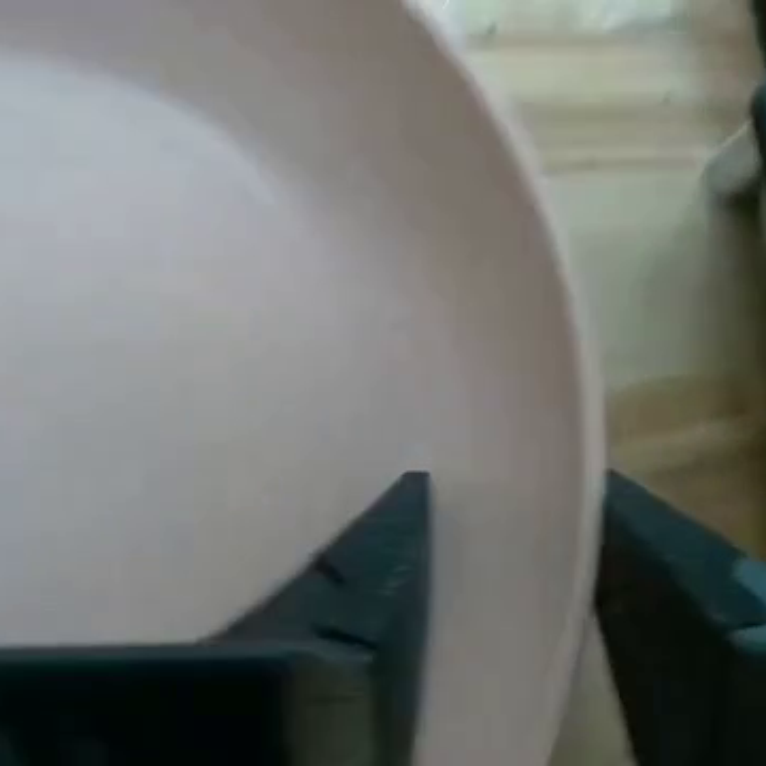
the pink plate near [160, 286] up/down offset (gripper frame)	3.0 centimeters up.
the pink plate left-right offset relative to the gripper	5.9 centimeters left.
TCP to the pink plate along tool axis	2.2 centimeters.
